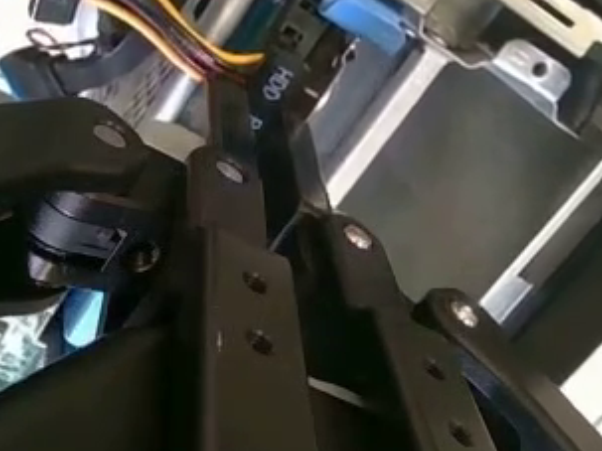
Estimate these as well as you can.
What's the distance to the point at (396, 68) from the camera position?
16.4cm.

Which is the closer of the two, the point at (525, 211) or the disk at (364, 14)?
The disk at (364, 14).

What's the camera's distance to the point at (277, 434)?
7.4cm.

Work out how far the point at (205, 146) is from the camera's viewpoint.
12.5cm.

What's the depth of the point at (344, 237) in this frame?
12.7cm.

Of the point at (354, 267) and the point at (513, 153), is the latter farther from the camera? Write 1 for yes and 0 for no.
1

